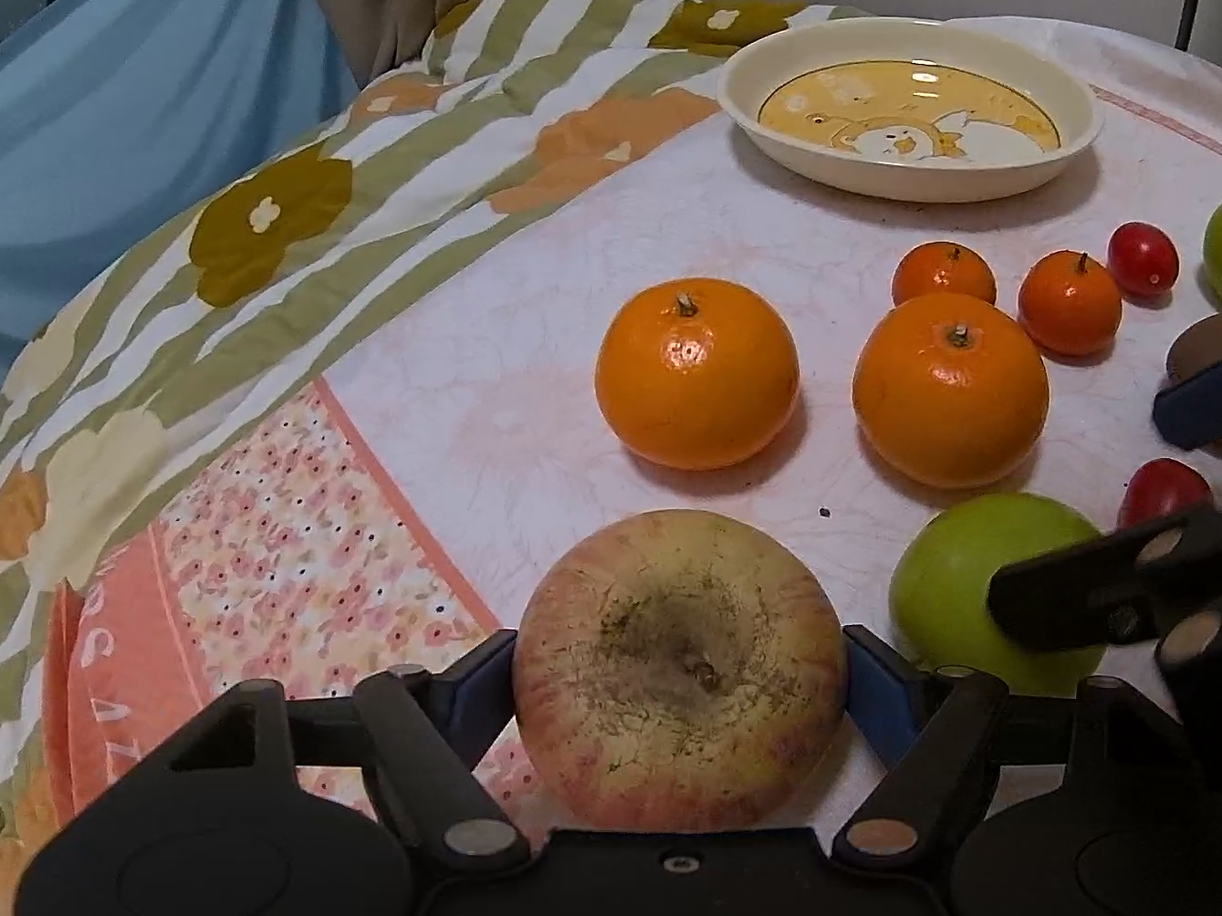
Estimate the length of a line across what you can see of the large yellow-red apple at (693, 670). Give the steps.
True span ≈ 6.4 cm
Edges: (513, 670), (845, 670)
Apparent span = 845 - 513 = 332 px
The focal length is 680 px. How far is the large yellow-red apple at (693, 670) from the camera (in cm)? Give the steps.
Depth = focal length × true span / apparent span = 680 × 6.4 / 332 = 13.1 cm
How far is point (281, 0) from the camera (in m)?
0.912
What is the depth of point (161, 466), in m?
0.547
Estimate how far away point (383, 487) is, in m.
0.236
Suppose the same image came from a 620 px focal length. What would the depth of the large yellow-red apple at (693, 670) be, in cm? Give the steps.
Depth = focal length × true span / apparent span = 620 × 6.4 / 332 = 12.0 cm
